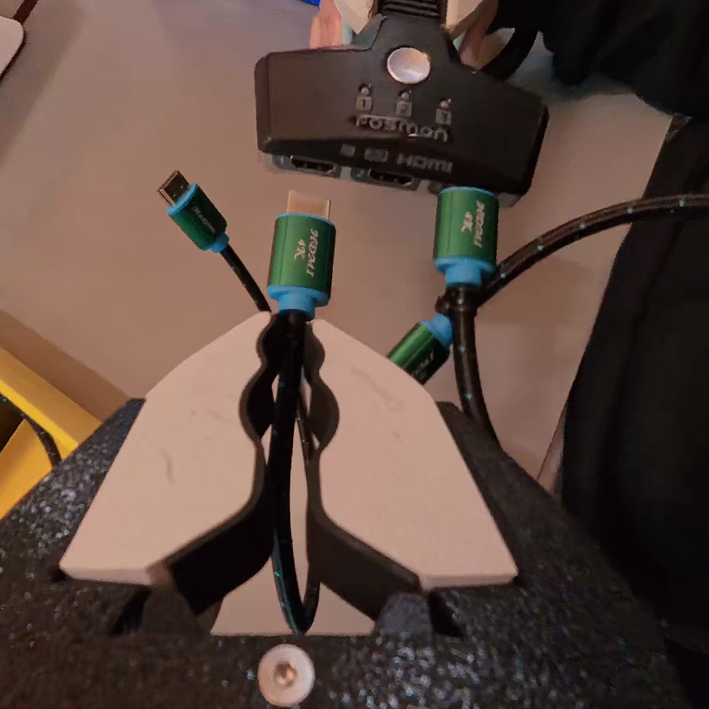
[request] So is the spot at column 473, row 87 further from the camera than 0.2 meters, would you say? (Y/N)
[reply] N
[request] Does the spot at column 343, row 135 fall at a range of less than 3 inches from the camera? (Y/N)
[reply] N
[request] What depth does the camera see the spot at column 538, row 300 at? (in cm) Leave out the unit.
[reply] 29.7
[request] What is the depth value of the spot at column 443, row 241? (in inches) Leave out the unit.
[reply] 5.8
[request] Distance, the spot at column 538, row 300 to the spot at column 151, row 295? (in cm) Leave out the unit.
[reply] 26.6
